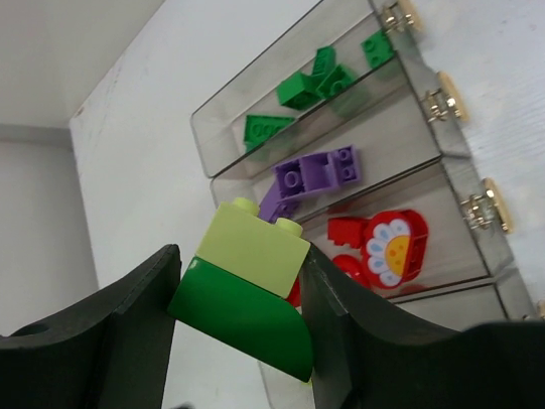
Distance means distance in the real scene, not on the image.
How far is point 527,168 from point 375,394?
28.3 centimetres

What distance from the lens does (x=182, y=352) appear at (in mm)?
557

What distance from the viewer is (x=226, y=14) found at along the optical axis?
47.7 centimetres

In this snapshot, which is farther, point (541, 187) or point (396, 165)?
point (396, 165)

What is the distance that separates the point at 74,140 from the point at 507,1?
75.0 cm

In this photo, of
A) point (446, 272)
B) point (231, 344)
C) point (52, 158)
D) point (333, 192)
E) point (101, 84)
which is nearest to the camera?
point (231, 344)

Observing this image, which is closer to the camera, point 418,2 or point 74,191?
point 418,2

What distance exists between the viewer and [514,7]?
28.6 centimetres

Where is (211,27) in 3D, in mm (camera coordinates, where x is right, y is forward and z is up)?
(-78, 496, 223)

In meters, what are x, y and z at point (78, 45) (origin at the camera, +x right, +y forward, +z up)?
(-0.292, 0.579, 0.239)

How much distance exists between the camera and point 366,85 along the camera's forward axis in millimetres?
318

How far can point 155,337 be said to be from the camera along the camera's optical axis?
0.10m

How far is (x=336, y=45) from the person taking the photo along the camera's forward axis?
0.38 meters

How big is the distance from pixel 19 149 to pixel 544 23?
87.3cm

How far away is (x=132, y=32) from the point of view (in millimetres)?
589

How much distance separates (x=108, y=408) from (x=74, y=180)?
0.89 m

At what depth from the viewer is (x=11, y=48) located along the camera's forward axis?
544mm

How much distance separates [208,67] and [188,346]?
1.230 feet

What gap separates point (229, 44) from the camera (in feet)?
1.56

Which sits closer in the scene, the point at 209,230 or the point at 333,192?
the point at 209,230

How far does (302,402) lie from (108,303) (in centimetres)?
38.6

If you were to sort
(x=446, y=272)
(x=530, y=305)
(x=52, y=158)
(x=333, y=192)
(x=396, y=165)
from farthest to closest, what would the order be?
(x=52, y=158), (x=333, y=192), (x=396, y=165), (x=446, y=272), (x=530, y=305)

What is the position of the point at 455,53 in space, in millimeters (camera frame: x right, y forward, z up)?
(142, 312, 117)
